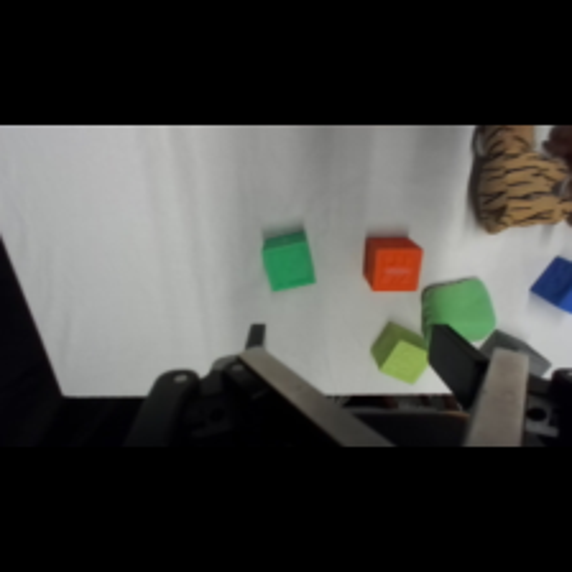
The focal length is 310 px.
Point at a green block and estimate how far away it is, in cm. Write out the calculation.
Location: (289, 264)
Edge pixels: (283, 238), (293, 286)
Size in pixels = √((293 − 283)² + (286 − 238)²) = 49 px
Physical size ≈ 5.9 cm
Distance from the camera = focal length × physical size ÷ size in pixels = 310 × 5.9 ÷ 49 = 37.3 cm
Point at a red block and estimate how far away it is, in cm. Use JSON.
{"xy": [391, 264], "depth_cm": 36.2}
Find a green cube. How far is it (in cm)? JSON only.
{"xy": [466, 307], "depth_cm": 40.1}
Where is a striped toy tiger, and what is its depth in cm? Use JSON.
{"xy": [519, 185], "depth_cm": 32.1}
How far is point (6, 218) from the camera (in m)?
0.409
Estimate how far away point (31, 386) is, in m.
0.533
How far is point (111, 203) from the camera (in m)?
0.399
